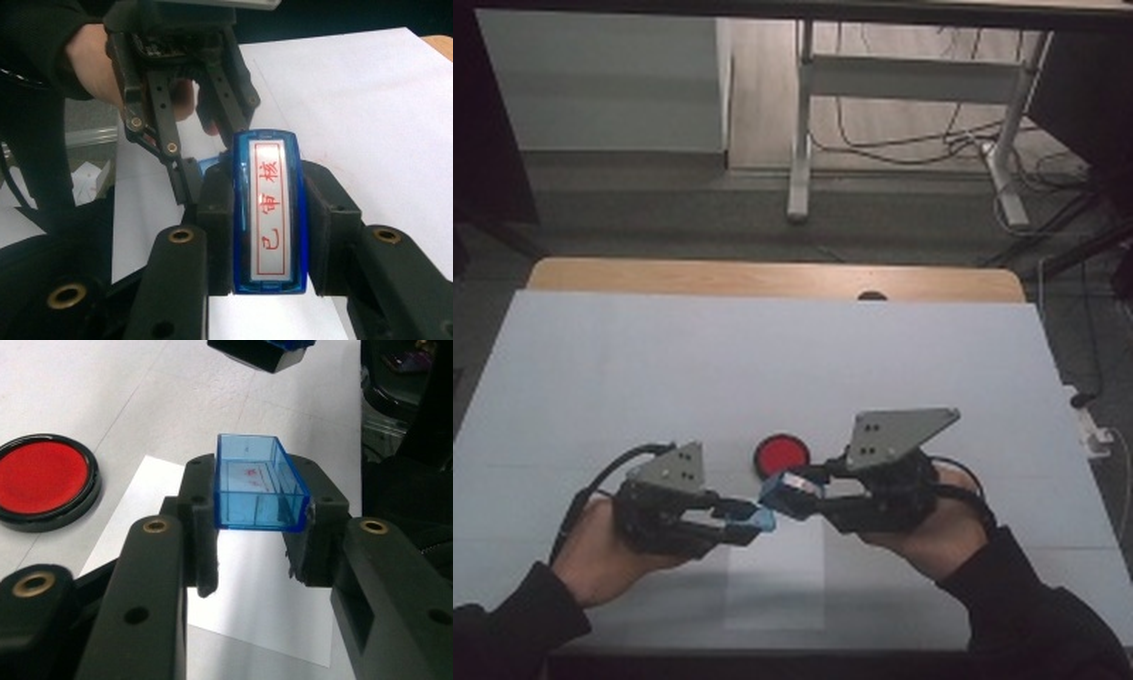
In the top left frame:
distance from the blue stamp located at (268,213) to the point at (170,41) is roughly 13.0 centimeters
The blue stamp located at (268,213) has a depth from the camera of 7.7 centimeters.
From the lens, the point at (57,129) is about 41.7 centimeters away.
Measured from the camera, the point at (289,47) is 48.7 centimeters away.
